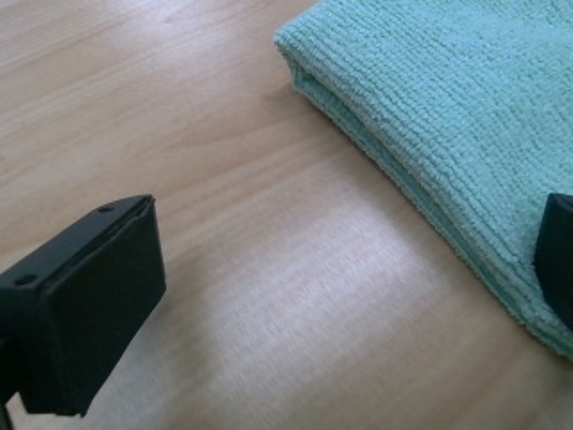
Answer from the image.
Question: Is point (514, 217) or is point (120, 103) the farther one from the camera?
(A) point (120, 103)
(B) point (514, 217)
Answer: (A)

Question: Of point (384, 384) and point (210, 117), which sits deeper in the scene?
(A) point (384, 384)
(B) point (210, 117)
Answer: (B)

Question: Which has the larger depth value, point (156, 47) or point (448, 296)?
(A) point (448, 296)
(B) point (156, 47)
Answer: (B)

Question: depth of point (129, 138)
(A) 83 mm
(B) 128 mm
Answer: (B)

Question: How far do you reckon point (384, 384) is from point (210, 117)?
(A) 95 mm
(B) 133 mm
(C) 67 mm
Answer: (A)

